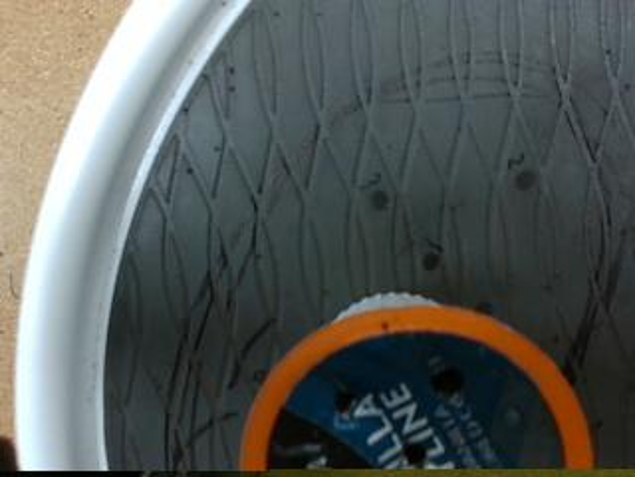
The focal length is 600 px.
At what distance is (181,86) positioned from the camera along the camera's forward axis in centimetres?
12.6

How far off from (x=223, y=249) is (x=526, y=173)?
66 millimetres

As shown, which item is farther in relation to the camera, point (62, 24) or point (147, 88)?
point (62, 24)

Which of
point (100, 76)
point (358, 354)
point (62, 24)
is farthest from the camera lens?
point (62, 24)

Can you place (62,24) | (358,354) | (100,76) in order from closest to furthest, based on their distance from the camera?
(358,354) < (100,76) < (62,24)

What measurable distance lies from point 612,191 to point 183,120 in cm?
9.0

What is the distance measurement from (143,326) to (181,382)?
0.049ft

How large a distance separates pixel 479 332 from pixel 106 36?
27.5 cm

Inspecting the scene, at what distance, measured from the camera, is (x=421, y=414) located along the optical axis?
9.1 cm

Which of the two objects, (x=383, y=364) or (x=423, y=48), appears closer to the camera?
(x=383, y=364)

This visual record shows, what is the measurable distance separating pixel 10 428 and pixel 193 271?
0.262 meters

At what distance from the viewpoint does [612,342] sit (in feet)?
0.423

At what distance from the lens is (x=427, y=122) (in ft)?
0.412

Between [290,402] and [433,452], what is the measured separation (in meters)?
0.023

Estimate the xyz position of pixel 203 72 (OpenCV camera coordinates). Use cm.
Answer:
(-2.6, -3.4, 12.6)

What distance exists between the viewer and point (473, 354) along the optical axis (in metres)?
0.088

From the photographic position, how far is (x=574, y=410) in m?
0.086

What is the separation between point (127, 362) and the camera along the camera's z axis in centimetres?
13.5

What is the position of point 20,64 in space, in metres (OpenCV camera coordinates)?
(-0.153, -0.086, 0.305)

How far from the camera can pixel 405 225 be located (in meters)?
0.128

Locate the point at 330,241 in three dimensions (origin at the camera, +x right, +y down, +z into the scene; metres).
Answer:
(0.001, 0.001, 0.130)

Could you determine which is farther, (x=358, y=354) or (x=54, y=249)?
(x=54, y=249)

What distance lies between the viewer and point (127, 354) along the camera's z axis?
0.135 m
